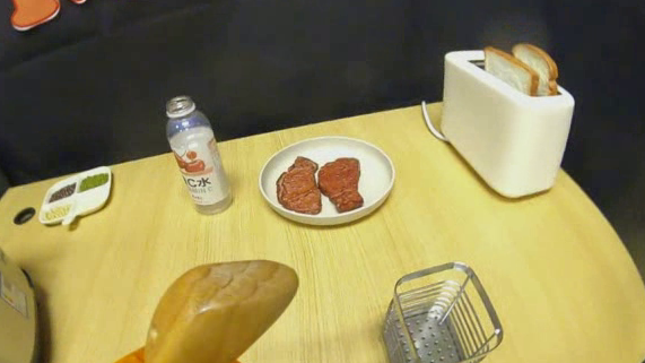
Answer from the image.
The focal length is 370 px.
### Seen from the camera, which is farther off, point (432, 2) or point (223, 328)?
point (432, 2)

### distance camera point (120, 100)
roughly 63.9 centimetres

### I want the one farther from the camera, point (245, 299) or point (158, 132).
point (158, 132)

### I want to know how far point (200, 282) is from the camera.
roughly 8.3 centimetres

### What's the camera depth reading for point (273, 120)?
roughly 74.7 centimetres

